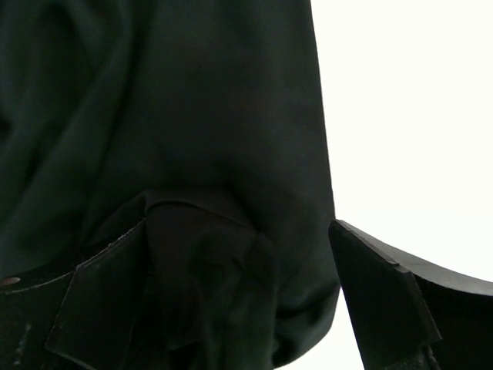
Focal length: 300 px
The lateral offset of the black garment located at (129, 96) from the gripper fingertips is 5.5 cm left.
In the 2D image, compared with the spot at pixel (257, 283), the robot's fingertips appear higher.
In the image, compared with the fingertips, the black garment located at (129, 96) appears higher.
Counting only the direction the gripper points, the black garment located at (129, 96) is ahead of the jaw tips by 4.3 cm.
